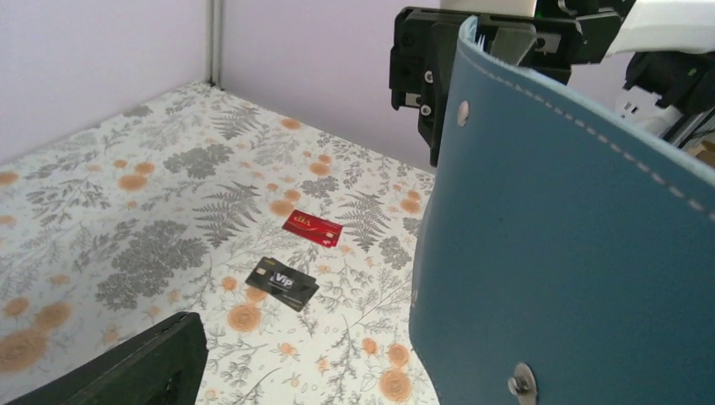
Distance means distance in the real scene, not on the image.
est. distance the spot at pixel (22,311) to the spot at pixel (387,164) ... 63.8 cm
the spot at pixel (22,318) camera range ... 38.9 cm
the spot at pixel (78,211) camera depth ... 51.1 cm
the spot at pixel (189,299) z distance from camera ... 45.5 cm
